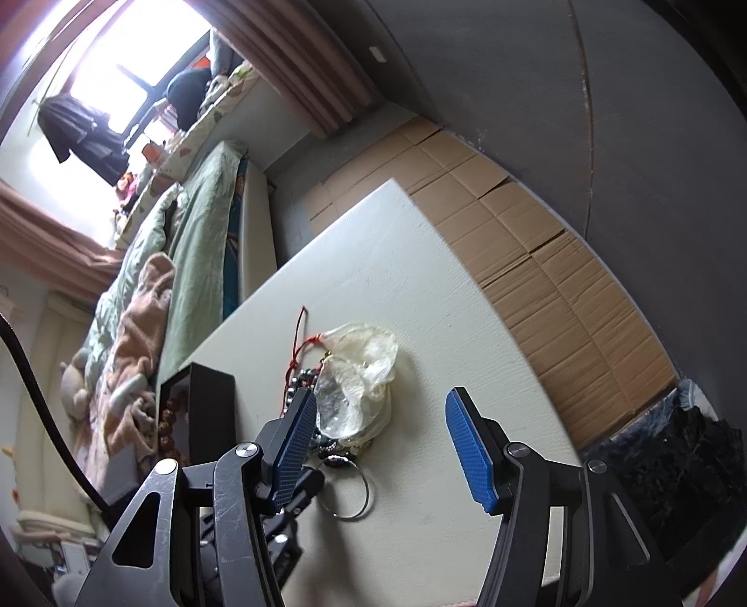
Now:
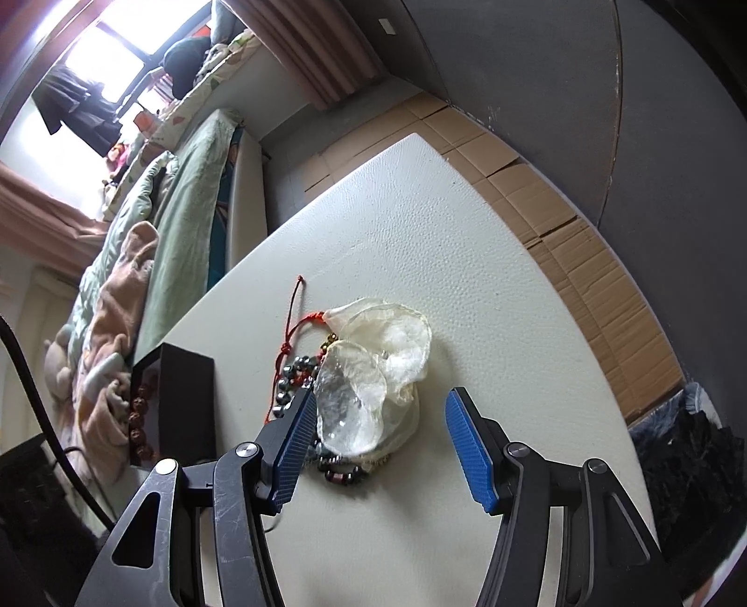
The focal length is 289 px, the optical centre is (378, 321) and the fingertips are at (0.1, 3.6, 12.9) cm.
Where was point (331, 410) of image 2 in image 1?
[326, 408]
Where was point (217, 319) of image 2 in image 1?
[235, 343]
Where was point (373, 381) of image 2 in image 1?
[355, 384]
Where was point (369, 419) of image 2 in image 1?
[353, 413]
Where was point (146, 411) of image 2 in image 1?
[174, 422]
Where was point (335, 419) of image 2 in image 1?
[330, 414]
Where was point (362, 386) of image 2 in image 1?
[348, 388]
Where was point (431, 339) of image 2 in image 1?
[397, 352]
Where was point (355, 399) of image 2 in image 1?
[344, 399]
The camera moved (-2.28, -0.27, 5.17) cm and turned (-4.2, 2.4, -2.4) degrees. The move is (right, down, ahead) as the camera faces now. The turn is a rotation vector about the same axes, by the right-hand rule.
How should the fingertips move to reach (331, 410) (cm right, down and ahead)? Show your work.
Match in image 1: (326, 408)
Lens distortion: small
Without the rotation = (326, 408) rotated by (4.2, -2.4, 2.4) degrees = (311, 384)
Shift in y = 384 - 410 = -26 px
Pixels from centre = 384 - 321 = 63 px
Depth = (focal length * move down - pixels from centre * move ahead) / shift = (289 * (-0.27) - 63 * 5.17) / (-26) = (-78.03 - 325.71) / (-26) = -403.74 / (-26) = 15.5 cm
Right of the camera ≈ -2.6 cm
Down from the camera ≈ 5.0 cm
From the fingertips = (right, down, depth) - fingertips = (-2.6, 5.0, 15.5) - (0.1, 3.6, 12.9) = (-2.7, 1.4, 2.6) cm
Between the fingers? no
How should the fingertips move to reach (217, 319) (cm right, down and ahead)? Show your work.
Match in image 1: (235, 343)
Lens distortion: too large to triangulate
Depth by eye ≈ 26.8 cm
Right of the camera ≈ -16.8 cm
Down from the camera ≈ -0.2 cm
From the fingertips = (right, down, depth) - fingertips = (-16.8, -0.2, 26.8) - (0.1, 3.6, 12.9) = (-16.9, -3.8, 13.9) cm
Between the fingers? no
